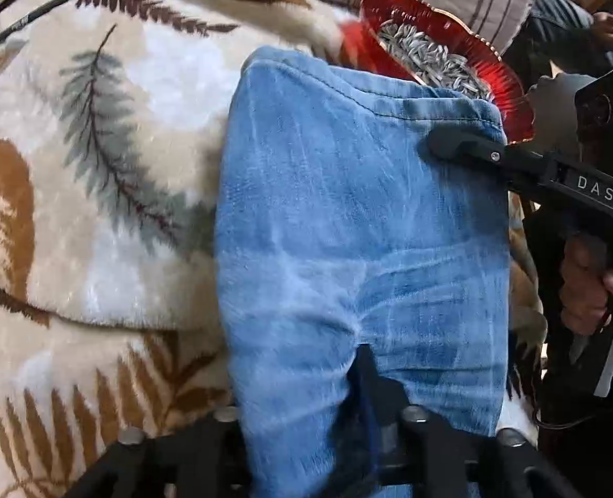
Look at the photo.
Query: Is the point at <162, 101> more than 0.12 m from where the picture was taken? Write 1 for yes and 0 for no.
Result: 1
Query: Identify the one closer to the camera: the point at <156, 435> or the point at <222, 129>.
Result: point at <156, 435>
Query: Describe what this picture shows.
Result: A folded piece of blue denim clothing is held by a black gripper above a leaf-patterned blanket, with a red dish of seeds and another hand-held black device nearby.
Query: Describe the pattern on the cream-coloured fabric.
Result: It has a print of leaves and fern fronds in brown and grey-green.
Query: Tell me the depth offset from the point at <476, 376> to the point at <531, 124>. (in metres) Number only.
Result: 0.118
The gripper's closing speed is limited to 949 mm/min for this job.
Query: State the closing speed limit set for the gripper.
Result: 949 mm/min
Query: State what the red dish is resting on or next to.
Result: The red dish is next to the top edge of the blue denim.
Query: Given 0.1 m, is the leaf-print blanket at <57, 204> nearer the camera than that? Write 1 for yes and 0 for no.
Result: 0
